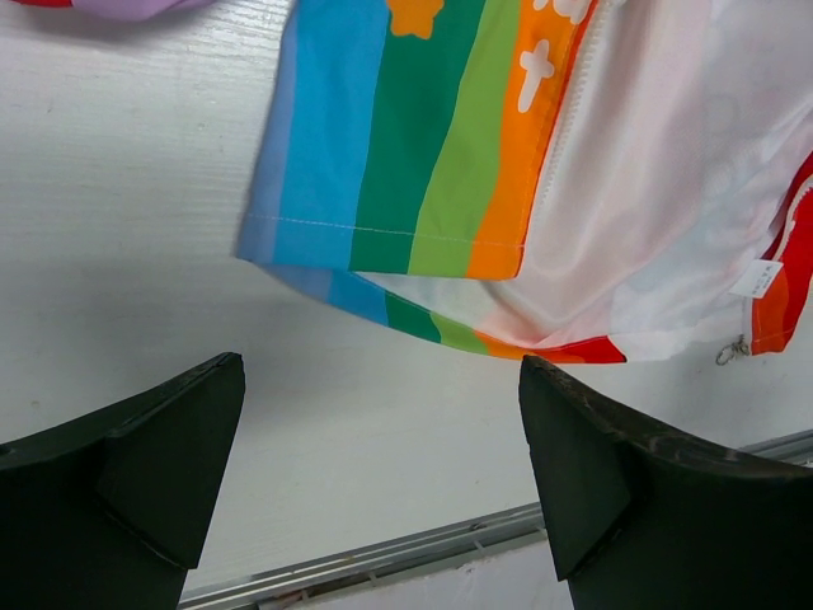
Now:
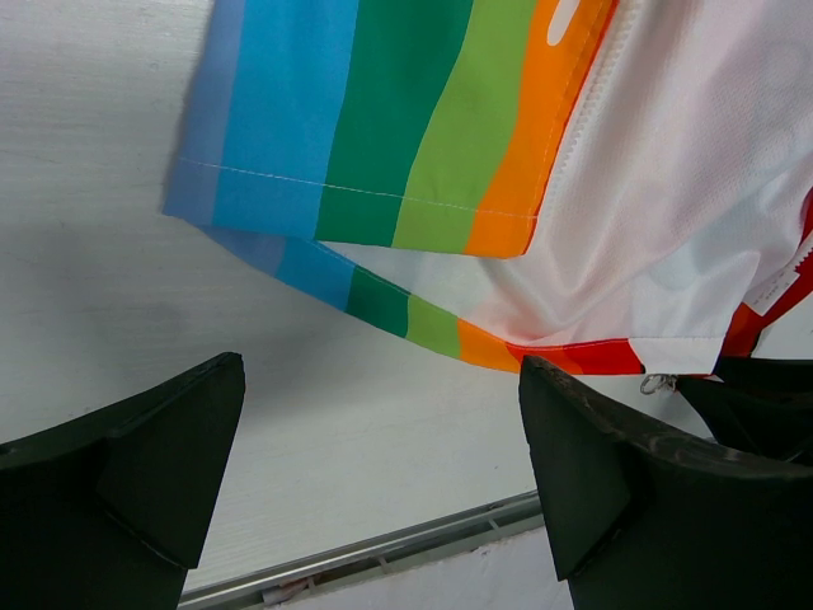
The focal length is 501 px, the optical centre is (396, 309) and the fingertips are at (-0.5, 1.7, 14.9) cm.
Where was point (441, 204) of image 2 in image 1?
[444, 238]
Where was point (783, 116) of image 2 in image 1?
[723, 152]
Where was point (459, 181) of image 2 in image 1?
[459, 218]
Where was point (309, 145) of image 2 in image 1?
[342, 199]
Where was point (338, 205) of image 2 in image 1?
[365, 242]
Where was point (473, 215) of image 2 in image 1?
[471, 245]
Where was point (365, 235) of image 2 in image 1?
[387, 265]
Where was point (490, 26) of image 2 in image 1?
[474, 100]
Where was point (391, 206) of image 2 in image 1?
[406, 241]
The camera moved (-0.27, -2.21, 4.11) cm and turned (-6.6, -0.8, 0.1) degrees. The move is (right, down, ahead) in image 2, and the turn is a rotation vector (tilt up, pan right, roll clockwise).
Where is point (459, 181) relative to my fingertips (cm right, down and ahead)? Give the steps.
In image 1: (459, 218)
Lens distortion: small
With the camera's turn undone = (459, 218) rotated by (6.6, 0.8, -0.1) degrees = (468, 156)
Shift in y = 156 − 181 = -25 px
Pixels from centre = 156 − 309 = -153 px
Depth = (focal length × move down − pixels from centre × move ahead) ÷ shift = (501 × (-2.21) − (-153) × 4.11) ÷ (-25) = (-1107.21 − (-628.83)) ÷ (-25) = -478.38 ÷ (-25) = 19.1 cm
Right of the camera = (x − centre x) × depth ÷ focal length = (459 − 396) × 19.1 ÷ 501 = 2.4 cm
Down from the camera = (y − centre y) × depth ÷ focal length = (181 − 309) × 19.1 ÷ 501 = -4.9 cm
From the fingertips = (right, down, depth) − fingertips = (2.4, -4.9, 19.1) − (-0.5, 1.7, 14.9) = (2.9, -6.6, 4.2) cm
Is that point where the fingertips would close? no
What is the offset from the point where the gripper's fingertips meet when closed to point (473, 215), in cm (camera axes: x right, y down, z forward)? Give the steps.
In image 1: (471, 245)
Lens distortion: small
With the camera's turn undone = (471, 245) rotated by (6.6, 0.8, -0.1) degrees = (480, 185)
Shift in y = 185 − 215 = -30 px
Pixels from centre = 185 − 309 = -124 px
Depth = (focal length × move down − pixels from centre × move ahead) ÷ shift = (501 × (-2.21) − (-124) × 4.11) ÷ (-30) = (-1107.21 − (-509.64)) ÷ (-30) = -597.57 ÷ (-30) = 19.9 cm
Right of the camera = (x − centre x) × depth ÷ focal length = (473 − 396) × 19.9 ÷ 501 = 3.1 cm
Down from the camera = (y − centre y) × depth ÷ focal length = (215 − 309) × 19.9 ÷ 501 = -3.7 cm
From the fingertips = (right, down, depth) − fingertips = (3.1, -3.7, 19.9) − (-0.5, 1.7, 14.9) = (3.6, -5.4, 5.0) cm
Is that point where the fingertips would close? no
